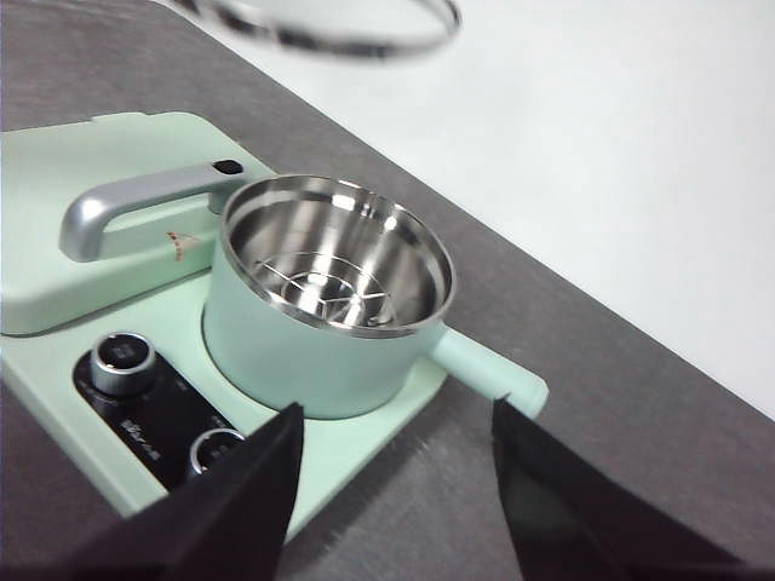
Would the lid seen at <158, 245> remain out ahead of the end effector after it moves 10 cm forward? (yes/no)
yes
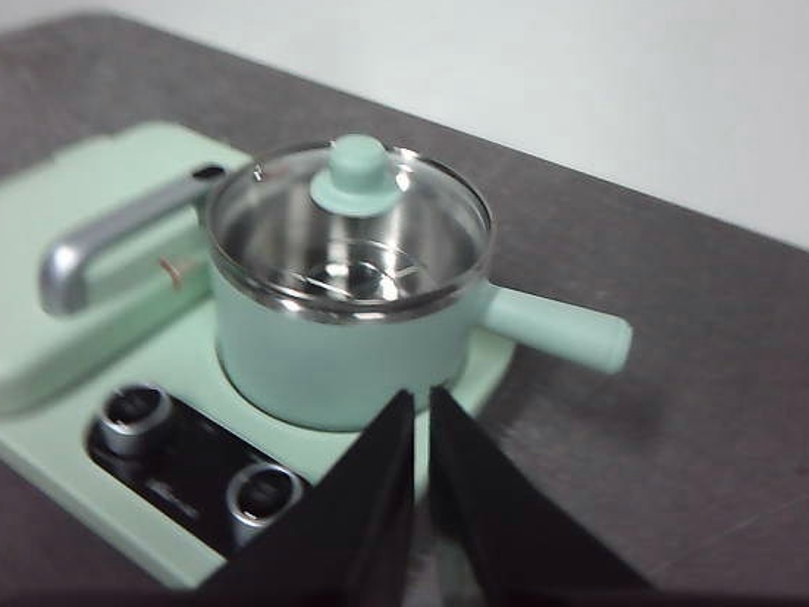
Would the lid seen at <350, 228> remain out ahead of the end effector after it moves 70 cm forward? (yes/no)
no
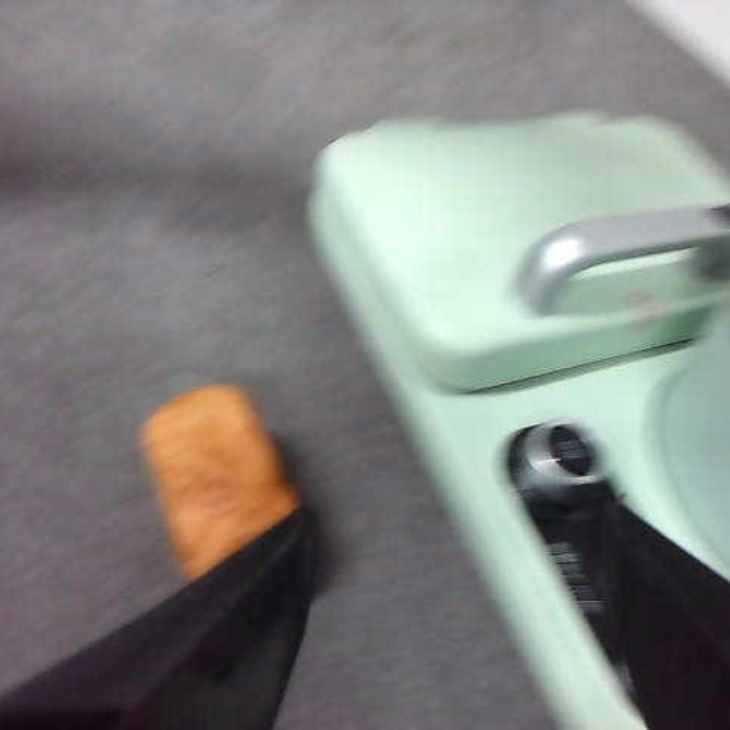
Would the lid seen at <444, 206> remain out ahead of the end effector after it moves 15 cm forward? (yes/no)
yes
